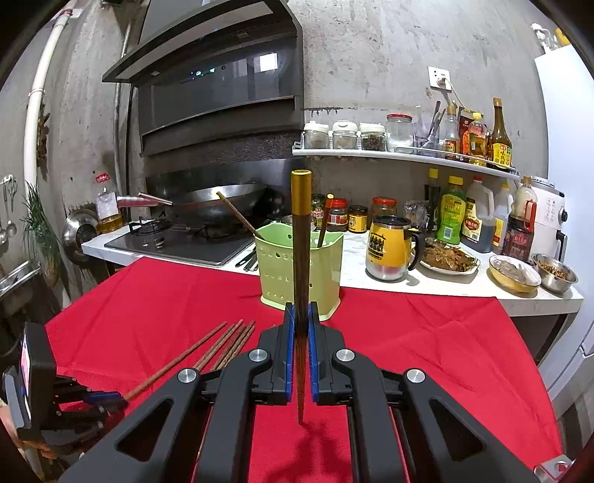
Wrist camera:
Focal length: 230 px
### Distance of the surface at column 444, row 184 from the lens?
66.5 cm.

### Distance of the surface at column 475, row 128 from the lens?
50.8 cm.

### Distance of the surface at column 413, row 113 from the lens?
62.5 cm.

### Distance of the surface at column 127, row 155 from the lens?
102.0 cm.

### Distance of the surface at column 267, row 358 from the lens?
7.4 cm.

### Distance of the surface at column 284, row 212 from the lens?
91.3 cm.

